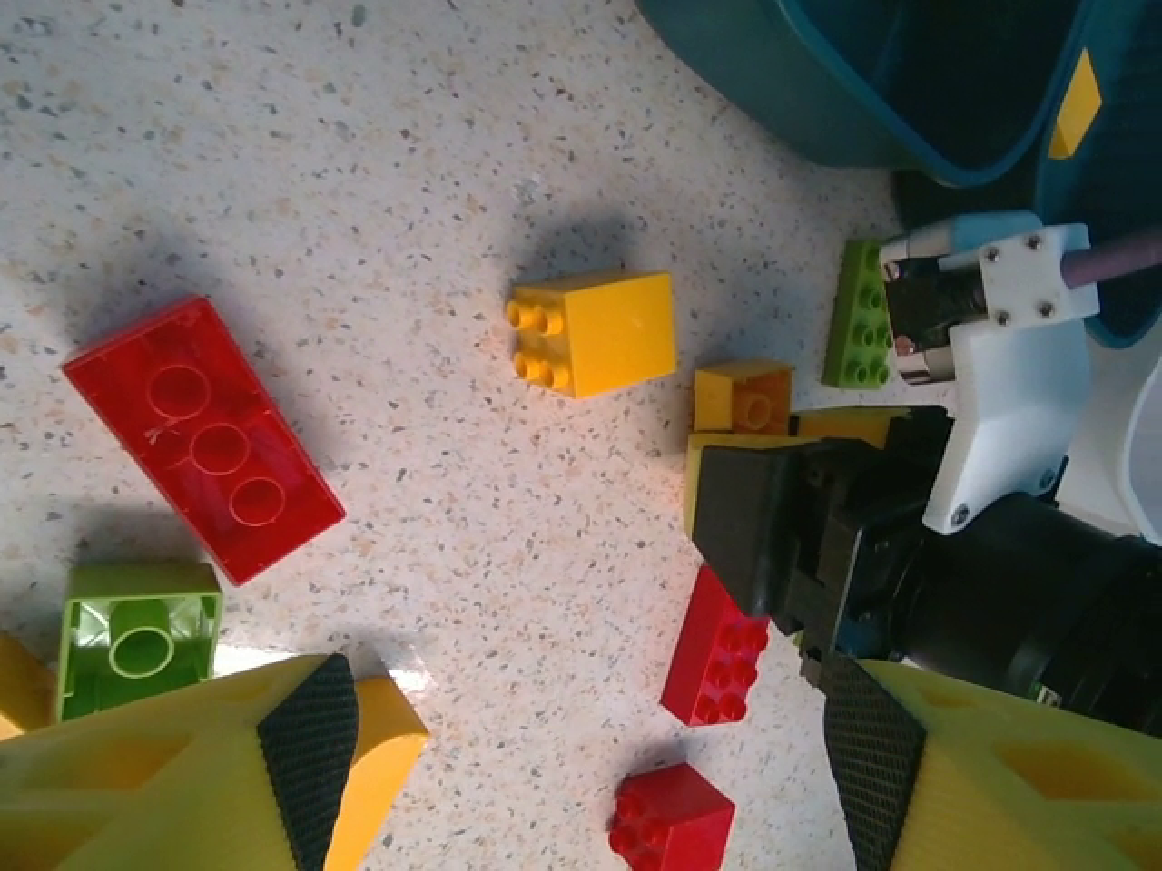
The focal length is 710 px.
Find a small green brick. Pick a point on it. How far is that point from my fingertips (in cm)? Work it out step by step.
Where the fingertips would meet: at (590, 694), depth ~ 9.3 cm
Small green brick: at (861, 334), depth ~ 30.2 cm
Forward = object depth - fingertip depth = 30.2 - 9.3 = 20.9 cm
Right of the fingertips ~ 11.9 cm
Down from the fingertips ~ -7.7 cm
Total distance = sqrt(forward**2 + right**2 + down**2) = sqrt(20.9**2 + 11.9**2 + (-7.7)**2) = 25.3 cm
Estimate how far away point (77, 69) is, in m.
0.152
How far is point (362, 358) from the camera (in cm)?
20.0
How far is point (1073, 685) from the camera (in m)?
0.154
